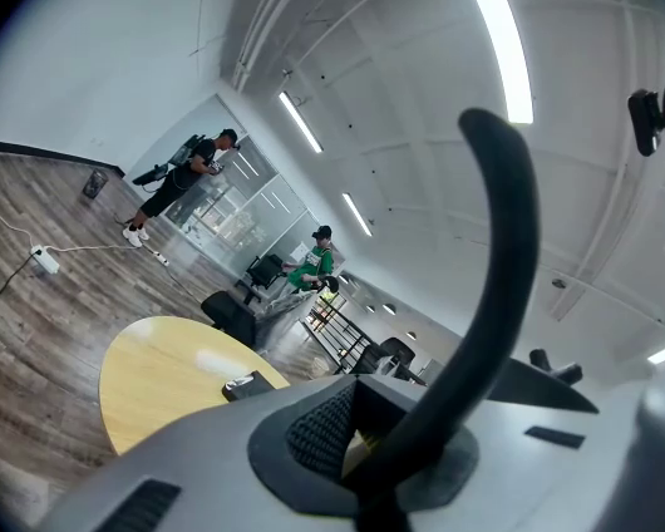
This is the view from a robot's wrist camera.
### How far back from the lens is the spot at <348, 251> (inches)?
about 237.2 in

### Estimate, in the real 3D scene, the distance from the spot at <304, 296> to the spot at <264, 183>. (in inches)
about 153.5 in

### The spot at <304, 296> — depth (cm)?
about 150.2 cm

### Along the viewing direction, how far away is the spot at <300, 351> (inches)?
about 133.9 in

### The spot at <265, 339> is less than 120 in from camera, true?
yes

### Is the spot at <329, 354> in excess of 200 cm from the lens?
yes

